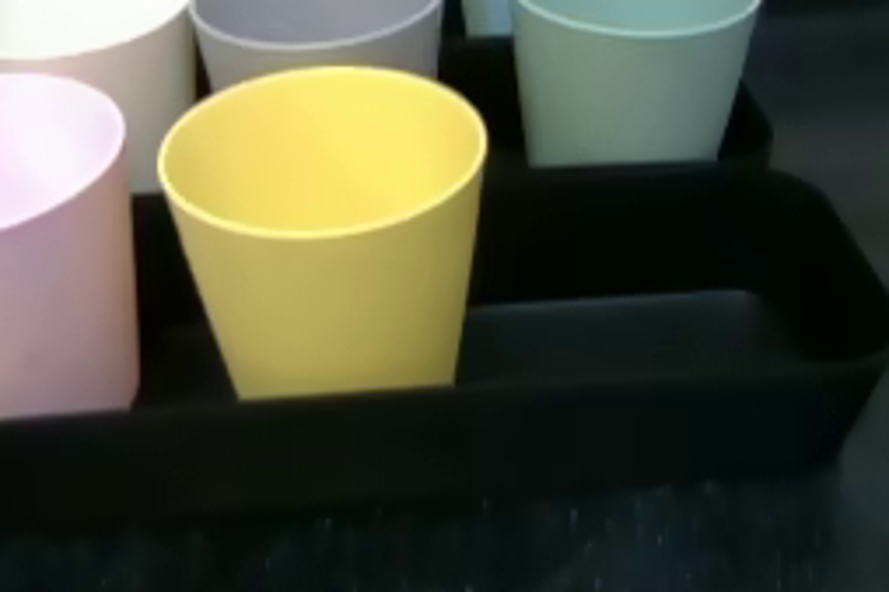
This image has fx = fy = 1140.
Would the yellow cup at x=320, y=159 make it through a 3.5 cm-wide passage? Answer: No
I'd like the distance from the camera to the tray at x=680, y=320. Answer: 34.2 cm
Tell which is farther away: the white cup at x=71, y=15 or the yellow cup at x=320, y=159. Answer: The white cup
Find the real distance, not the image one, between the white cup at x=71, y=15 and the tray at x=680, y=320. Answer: 21.3 cm
